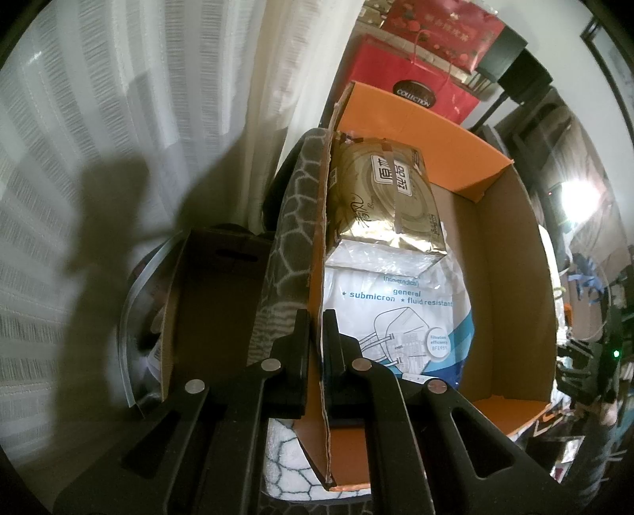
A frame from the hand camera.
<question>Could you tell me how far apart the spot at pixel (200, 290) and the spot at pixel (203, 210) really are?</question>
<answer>Looks like 14.6 centimeters.</answer>
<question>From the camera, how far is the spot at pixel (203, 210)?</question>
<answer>Its depth is about 36.1 centimeters.</answer>
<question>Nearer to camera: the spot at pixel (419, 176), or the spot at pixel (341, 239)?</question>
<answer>The spot at pixel (341, 239), it seems.</answer>
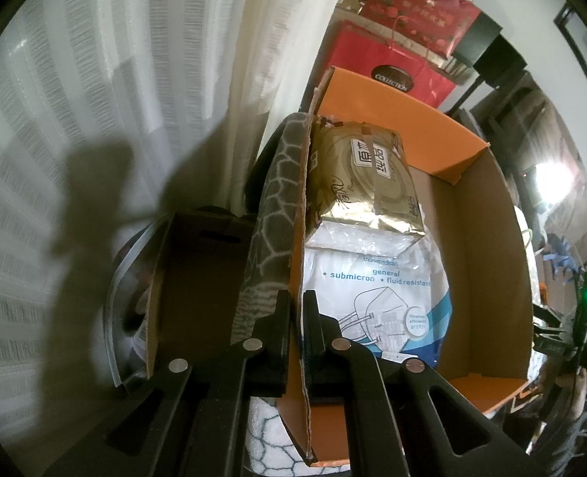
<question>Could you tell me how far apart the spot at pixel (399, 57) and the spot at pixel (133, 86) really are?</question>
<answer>Looks like 52.9 centimeters.</answer>
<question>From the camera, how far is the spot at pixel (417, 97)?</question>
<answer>Its depth is about 48.5 centimeters.</answer>
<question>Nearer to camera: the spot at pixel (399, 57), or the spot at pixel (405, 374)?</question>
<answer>The spot at pixel (405, 374), it seems.</answer>
